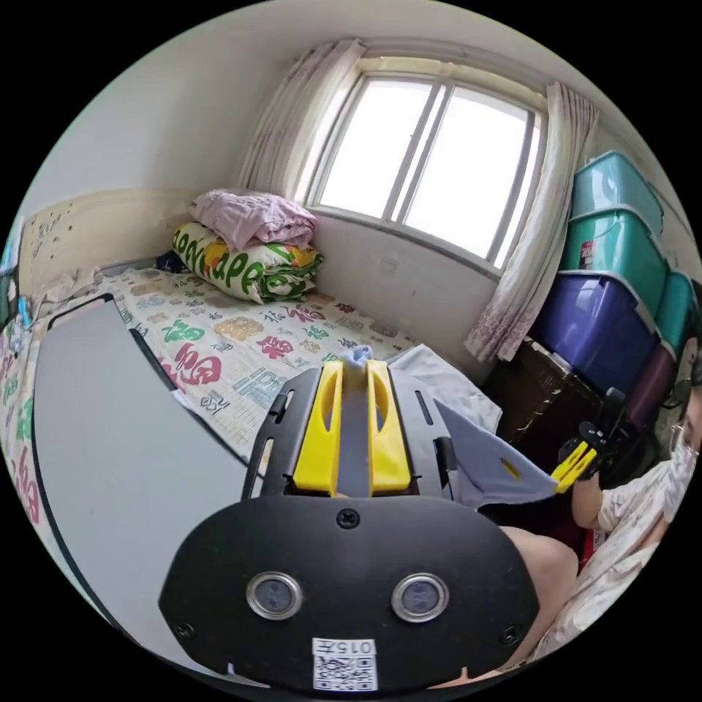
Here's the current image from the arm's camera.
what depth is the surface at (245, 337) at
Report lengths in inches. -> Approx. 33.3 inches.
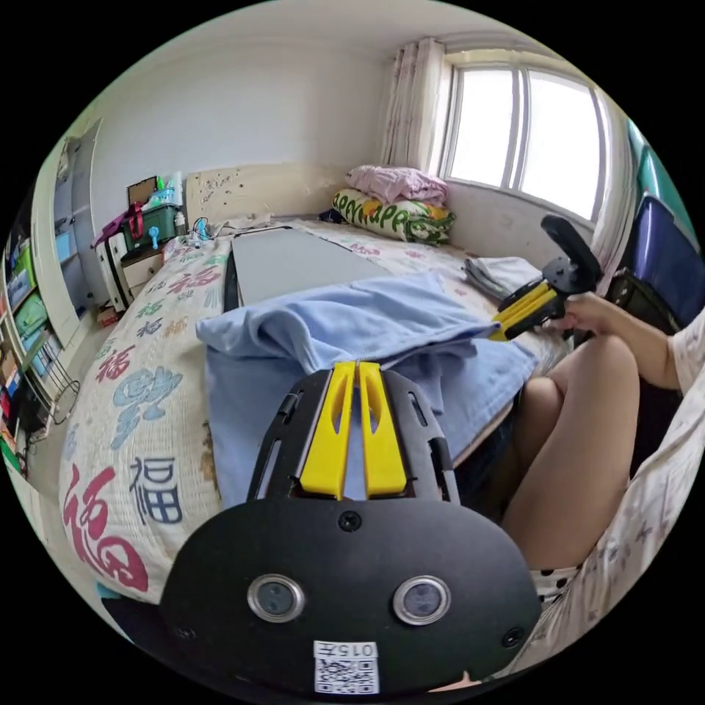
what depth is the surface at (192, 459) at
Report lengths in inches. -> Approx. 8.8 inches.
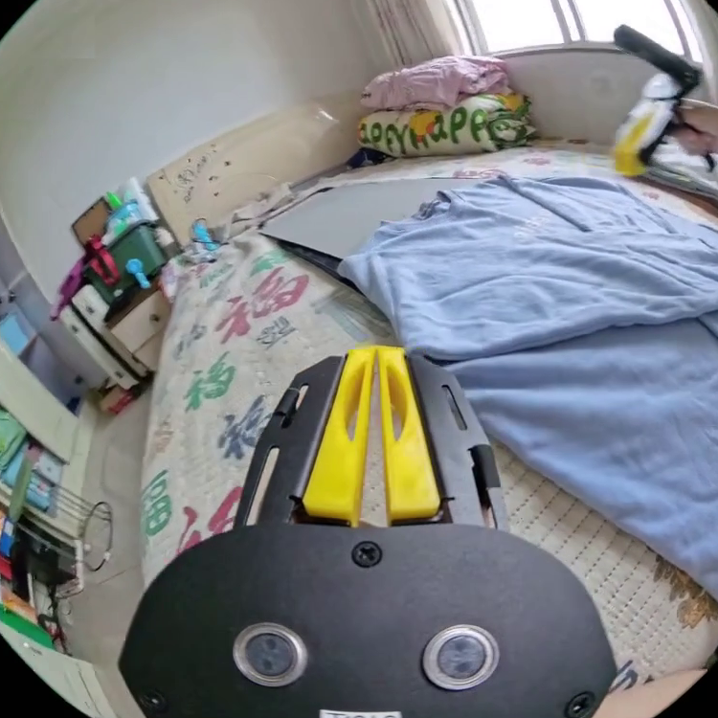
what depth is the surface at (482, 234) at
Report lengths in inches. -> Approx. 15.5 inches.
